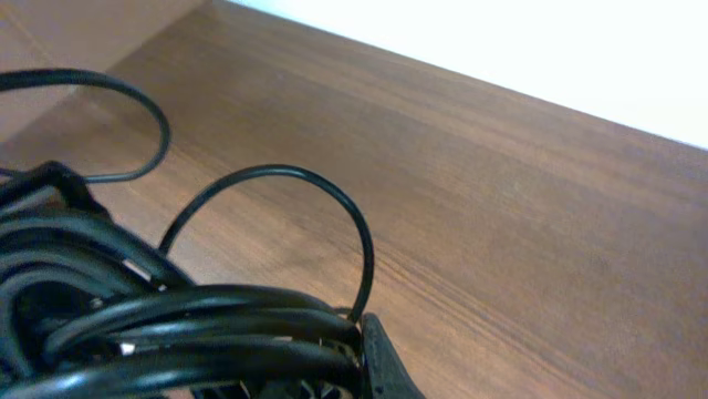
### From where this photo was taken, how far away is point x=374, y=133? [centimeters]
62.5 cm

### Camera-to-point x=43, y=288 range? [centimeters]
11.2 cm

### Judge whether point x=283, y=164 lies more than 42 cm away from the camera.
yes

### I wonder if point x=492, y=42 is further away from the camera than point x=544, y=288.
yes

### Which is farther from the spot the photo was taken from, point x=157, y=153 or point x=686, y=231?
point x=157, y=153

